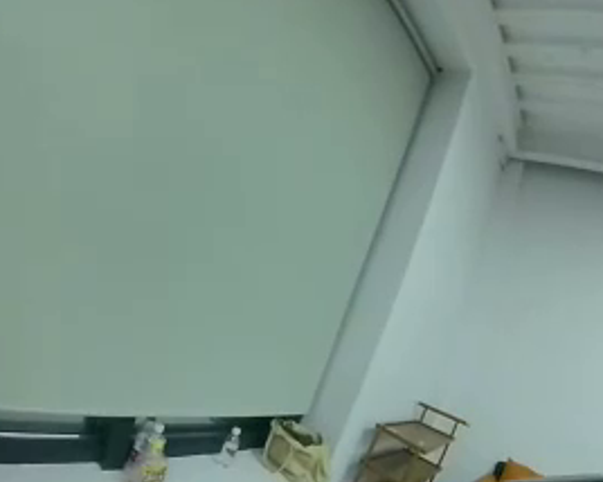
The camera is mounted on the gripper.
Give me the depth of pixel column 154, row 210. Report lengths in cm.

90.2 cm

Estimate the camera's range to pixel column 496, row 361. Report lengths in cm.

198.5 cm

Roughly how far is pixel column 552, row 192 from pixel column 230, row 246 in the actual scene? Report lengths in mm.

2362 mm

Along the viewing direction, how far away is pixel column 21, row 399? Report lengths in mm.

658 mm

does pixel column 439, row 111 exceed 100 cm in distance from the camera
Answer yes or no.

Yes

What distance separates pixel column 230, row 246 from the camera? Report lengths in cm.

109.5 cm

